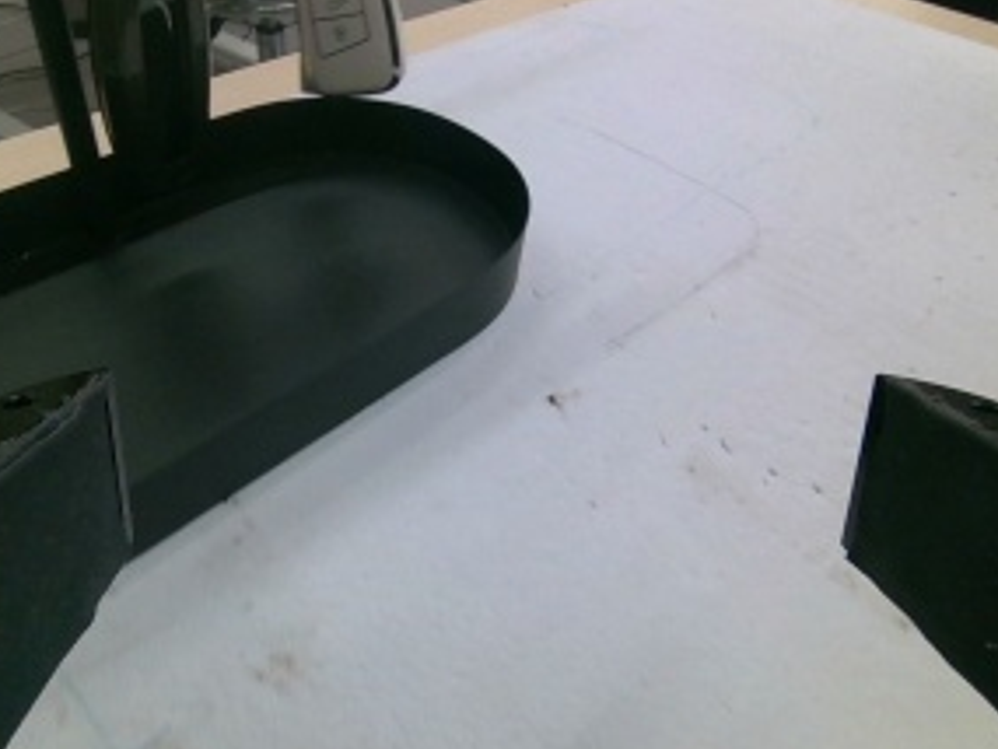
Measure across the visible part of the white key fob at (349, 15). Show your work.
Actual size ≈ 3.8 cm
Endpoints: (301, 20), (398, 11)
Apparent size = √((398 − 301)² + (20 − 11)²) = 97 px
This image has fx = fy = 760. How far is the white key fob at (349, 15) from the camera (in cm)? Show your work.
Depth = focal length × actual size ÷ apparent size = 760 × 3.8 ÷ 97 = 29.8 cm
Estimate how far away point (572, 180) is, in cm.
37.4
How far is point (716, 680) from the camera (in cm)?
20.1
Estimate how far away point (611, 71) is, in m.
0.47
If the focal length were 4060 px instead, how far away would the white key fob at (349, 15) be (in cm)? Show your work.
Depth = focal length × actual size ÷ apparent size = 4060 × 3.8 ÷ 97 = 159.1 cm
